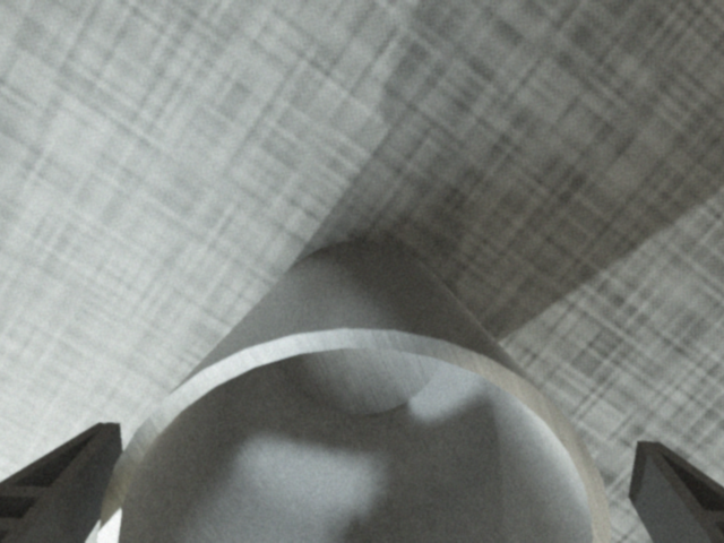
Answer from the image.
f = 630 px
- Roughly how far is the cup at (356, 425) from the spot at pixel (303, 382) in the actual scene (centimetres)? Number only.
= 2.1
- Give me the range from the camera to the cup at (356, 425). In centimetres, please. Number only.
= 19.2
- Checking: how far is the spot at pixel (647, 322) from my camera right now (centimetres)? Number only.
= 19.2
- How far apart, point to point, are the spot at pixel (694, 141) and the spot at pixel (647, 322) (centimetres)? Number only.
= 5.5
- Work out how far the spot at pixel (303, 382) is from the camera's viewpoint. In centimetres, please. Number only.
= 19.4
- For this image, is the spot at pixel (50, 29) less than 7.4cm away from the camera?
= no
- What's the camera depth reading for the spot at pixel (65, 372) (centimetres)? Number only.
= 19.7
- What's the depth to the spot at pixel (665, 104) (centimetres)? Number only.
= 17.2
